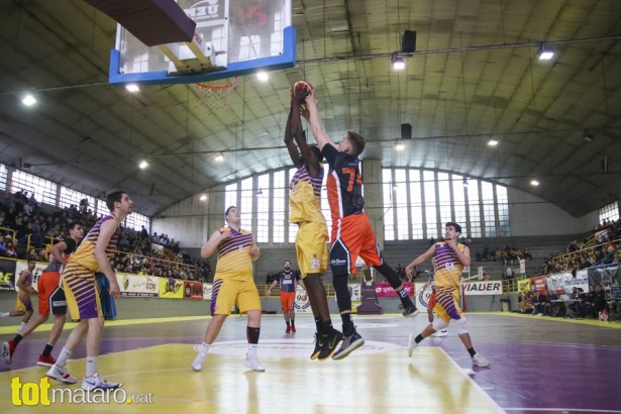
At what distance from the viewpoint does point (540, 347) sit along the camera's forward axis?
8.75 m

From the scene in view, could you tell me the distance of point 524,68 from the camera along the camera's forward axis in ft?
79.3

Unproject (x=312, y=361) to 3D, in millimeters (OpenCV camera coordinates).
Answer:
(28, 2172, 6906)

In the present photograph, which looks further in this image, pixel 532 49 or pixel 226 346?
pixel 532 49

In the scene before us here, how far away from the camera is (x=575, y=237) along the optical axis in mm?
41469

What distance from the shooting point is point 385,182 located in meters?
42.9

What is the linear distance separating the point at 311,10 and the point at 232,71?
16.8 m

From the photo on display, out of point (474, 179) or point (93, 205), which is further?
point (474, 179)

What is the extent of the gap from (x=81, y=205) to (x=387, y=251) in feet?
79.2

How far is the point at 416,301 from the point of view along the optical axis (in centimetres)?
3089

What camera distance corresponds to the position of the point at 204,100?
20031 mm

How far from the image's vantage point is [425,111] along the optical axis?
106 feet

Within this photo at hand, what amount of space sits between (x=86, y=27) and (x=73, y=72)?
10.3 ft

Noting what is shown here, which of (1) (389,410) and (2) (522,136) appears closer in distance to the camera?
(1) (389,410)

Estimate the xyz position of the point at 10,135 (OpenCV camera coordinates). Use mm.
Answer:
(-15306, -3633, 25156)

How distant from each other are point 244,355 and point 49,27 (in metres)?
17.8

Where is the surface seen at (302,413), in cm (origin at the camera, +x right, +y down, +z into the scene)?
(-6, 164, 390)

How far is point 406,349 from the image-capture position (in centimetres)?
858

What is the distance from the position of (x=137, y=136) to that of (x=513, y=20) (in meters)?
21.3

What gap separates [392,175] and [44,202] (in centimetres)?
2759

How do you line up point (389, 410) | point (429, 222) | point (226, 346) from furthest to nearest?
point (429, 222) > point (226, 346) > point (389, 410)

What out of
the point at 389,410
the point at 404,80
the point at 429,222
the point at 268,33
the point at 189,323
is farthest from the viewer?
the point at 429,222

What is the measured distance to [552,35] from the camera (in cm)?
2095
